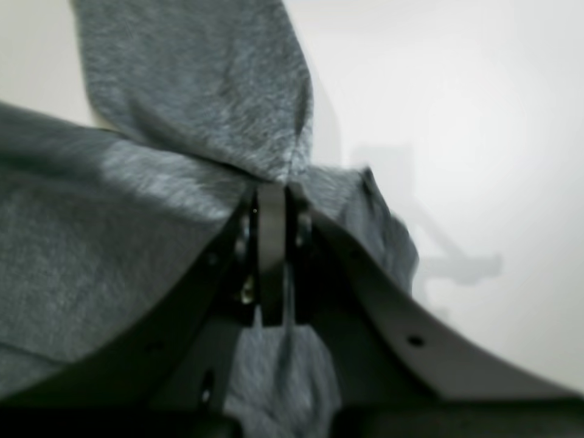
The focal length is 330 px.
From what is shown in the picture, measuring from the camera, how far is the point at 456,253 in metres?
0.251

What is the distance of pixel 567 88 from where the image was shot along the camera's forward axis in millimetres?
262

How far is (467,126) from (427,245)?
0.319ft

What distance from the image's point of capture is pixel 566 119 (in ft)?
0.856

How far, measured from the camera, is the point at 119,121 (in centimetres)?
23.5

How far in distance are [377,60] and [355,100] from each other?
0.037 meters

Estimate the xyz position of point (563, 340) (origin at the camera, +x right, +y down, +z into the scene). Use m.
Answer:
(0.202, 0.091, 0.252)

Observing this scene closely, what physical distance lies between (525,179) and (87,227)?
1.049 feet

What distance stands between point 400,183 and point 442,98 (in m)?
0.075

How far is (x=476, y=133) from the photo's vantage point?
259 mm

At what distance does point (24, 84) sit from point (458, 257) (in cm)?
35.3

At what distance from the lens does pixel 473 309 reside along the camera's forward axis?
0.819ft

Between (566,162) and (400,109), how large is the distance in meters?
0.133

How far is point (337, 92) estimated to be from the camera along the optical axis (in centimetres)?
25.6

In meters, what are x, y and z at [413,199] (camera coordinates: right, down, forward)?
(0.091, -0.014, 0.252)

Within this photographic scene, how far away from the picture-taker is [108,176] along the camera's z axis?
221mm

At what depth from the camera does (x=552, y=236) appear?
0.257 m

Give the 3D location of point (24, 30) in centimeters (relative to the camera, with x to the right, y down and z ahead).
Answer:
(-20.9, -14.7, 25.0)
